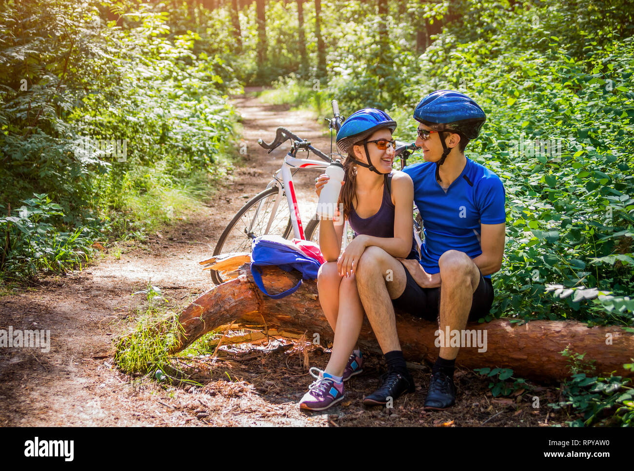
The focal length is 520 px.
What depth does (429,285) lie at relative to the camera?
2.85 metres

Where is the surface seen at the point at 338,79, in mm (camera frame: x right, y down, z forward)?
(510, -3751, 12484)

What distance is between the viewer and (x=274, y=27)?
28.4m

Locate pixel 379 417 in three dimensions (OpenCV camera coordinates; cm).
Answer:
(32, 94, 270)

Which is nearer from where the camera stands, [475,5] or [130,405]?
[130,405]

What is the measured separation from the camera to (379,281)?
110 inches

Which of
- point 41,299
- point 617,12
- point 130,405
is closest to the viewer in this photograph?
point 130,405

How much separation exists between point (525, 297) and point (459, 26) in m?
10.2

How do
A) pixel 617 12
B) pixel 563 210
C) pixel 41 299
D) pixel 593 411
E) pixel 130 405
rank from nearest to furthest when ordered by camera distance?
pixel 593 411 < pixel 130 405 < pixel 563 210 < pixel 41 299 < pixel 617 12

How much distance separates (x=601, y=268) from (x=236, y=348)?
238 centimetres

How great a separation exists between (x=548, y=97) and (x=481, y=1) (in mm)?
6538

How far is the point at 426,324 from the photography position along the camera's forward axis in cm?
299

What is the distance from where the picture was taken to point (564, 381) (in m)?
2.62

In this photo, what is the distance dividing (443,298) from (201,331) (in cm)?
154

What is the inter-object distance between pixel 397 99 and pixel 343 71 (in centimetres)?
149

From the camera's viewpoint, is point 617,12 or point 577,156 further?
point 617,12

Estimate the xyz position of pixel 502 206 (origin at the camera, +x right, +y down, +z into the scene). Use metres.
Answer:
(0.97, -0.15, 2.72)

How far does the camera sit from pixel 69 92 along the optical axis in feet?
18.3

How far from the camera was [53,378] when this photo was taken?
3.00m

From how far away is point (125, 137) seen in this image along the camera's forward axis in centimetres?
695

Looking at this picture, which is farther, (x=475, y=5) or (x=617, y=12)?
(x=475, y=5)

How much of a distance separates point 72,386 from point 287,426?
4.17 feet

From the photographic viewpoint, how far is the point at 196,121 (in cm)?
864
